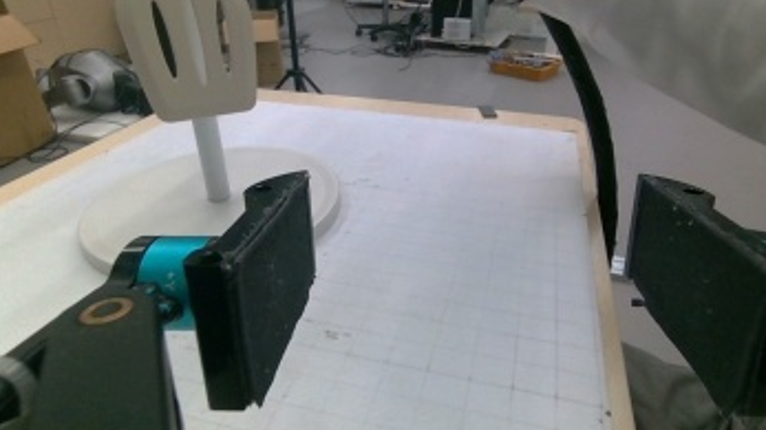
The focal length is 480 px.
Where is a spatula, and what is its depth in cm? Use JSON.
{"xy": [182, 5], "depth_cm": 32.8}
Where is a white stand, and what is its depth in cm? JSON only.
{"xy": [155, 206], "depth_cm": 39.8}
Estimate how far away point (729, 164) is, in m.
2.20
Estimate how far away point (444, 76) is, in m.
3.01
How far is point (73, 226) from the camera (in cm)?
39.1
